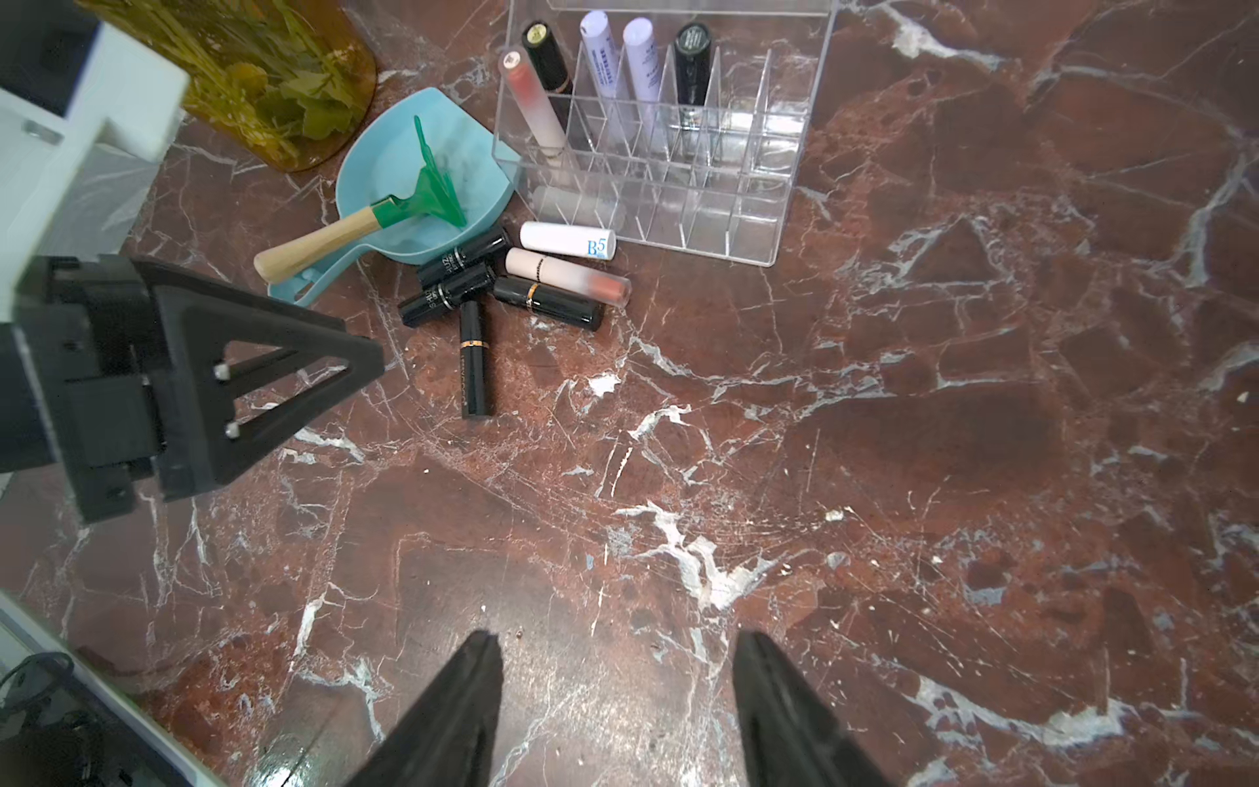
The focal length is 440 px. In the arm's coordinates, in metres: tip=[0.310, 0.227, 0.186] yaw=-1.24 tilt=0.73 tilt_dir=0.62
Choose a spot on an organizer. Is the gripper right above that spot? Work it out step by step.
Organizer: pixel (750, 225)
Going straight down, the gripper lands at: (692, 559)
Error right in the picture ≈ 0.045 m
Error up in the picture ≈ 0.199 m
Picture right, in the arm's axes = (cos(yaw), sin(yaw)) = (cos(-1.24), sin(-1.24)) = (0.325, -0.946)
Picture up, in the arm's axes = (-sin(yaw), cos(yaw)) = (0.946, 0.325)
Move = error right · picture right + error up · picture up = 0.045 · (0.325, -0.946) + 0.199 · (0.946, 0.325) = (0.203, 0.022) m
Goal = tip + move = (0.310, 0.227) + (0.203, 0.022) = (0.513, 0.249) m
Length of the move = √(0.203² + 0.022²) = 0.204 m
Lined up (within 0.02 m)? 0.204 ≥ 0.02, so no
